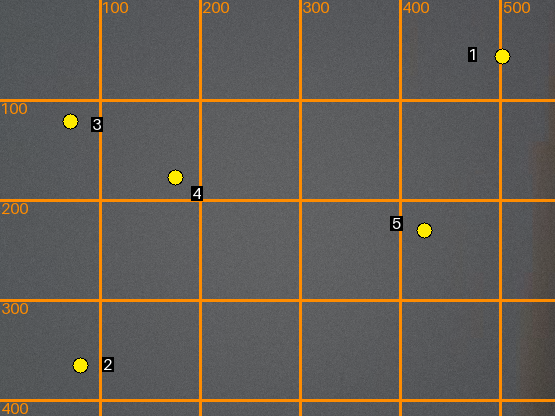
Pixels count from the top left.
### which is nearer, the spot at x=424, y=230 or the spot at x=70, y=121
the spot at x=424, y=230

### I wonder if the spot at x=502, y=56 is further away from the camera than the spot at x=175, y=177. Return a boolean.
false

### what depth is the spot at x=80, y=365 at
15.3in

